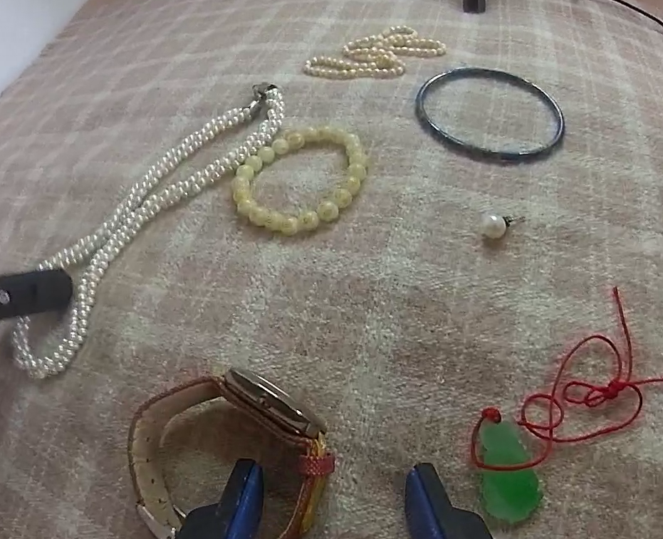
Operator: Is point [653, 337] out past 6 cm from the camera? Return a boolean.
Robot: true
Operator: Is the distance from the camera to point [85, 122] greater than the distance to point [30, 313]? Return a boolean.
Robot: true
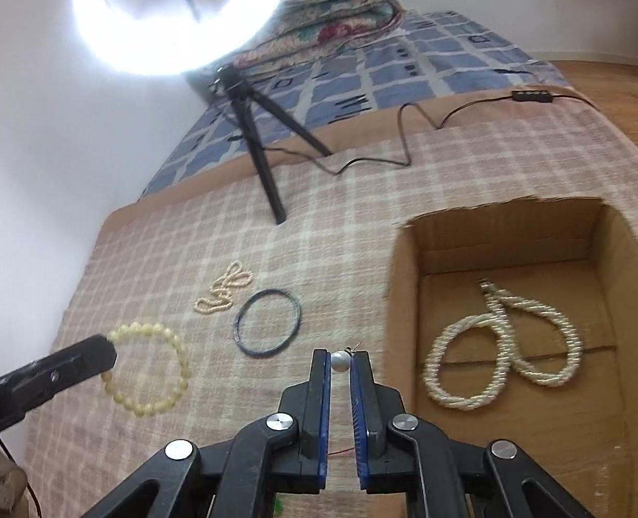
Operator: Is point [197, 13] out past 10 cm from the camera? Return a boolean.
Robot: true
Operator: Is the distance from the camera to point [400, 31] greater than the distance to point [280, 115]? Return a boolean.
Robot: true
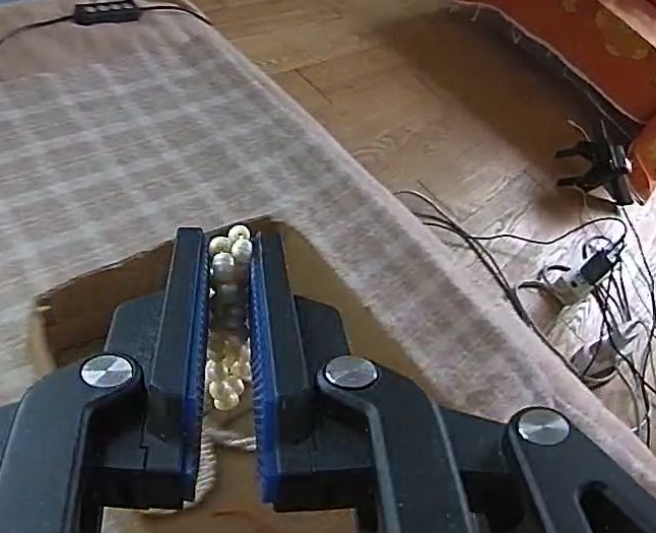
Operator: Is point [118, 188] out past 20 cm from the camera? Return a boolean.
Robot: true
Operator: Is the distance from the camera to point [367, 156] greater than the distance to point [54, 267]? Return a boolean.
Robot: true
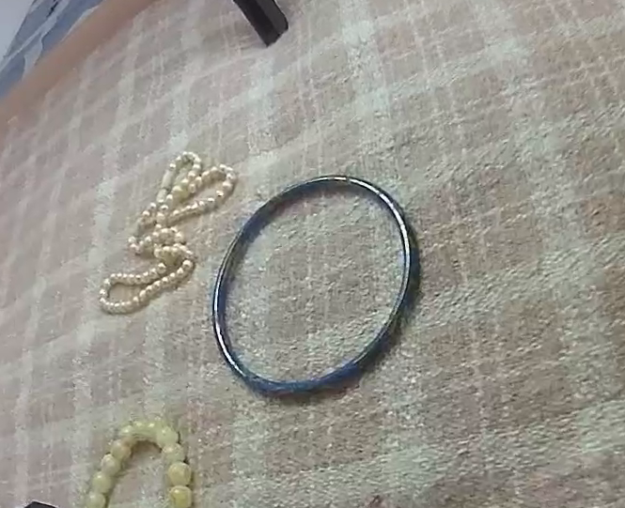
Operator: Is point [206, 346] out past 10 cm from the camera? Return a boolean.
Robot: true
